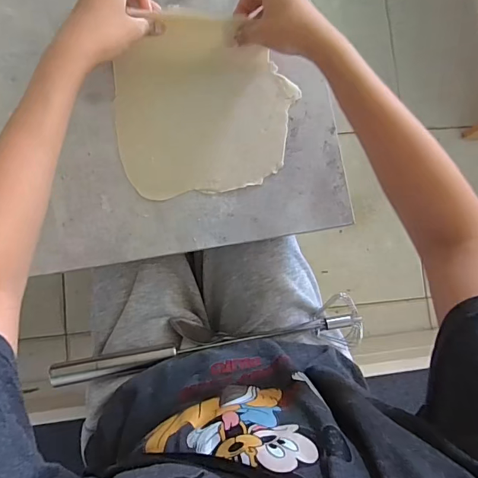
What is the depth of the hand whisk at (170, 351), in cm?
48.2
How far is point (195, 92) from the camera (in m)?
0.434
